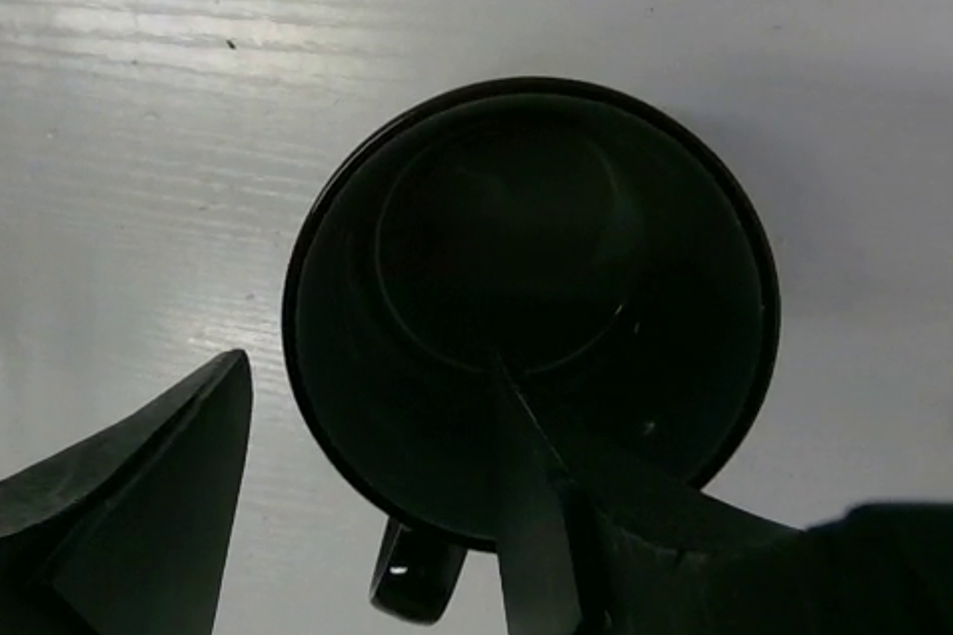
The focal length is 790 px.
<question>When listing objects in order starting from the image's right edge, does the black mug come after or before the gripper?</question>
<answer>before</answer>
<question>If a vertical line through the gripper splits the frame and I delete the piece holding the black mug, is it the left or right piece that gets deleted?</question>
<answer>right</answer>
